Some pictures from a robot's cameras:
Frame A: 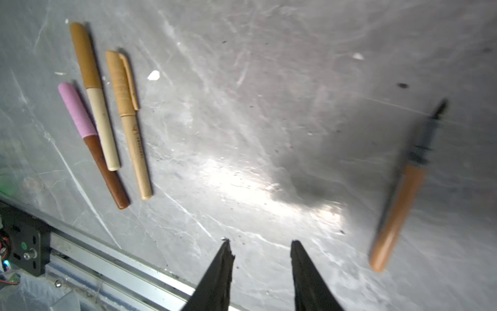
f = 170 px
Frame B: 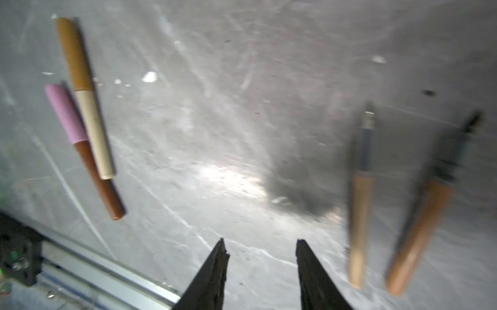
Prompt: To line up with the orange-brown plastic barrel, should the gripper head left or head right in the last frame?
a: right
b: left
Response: b

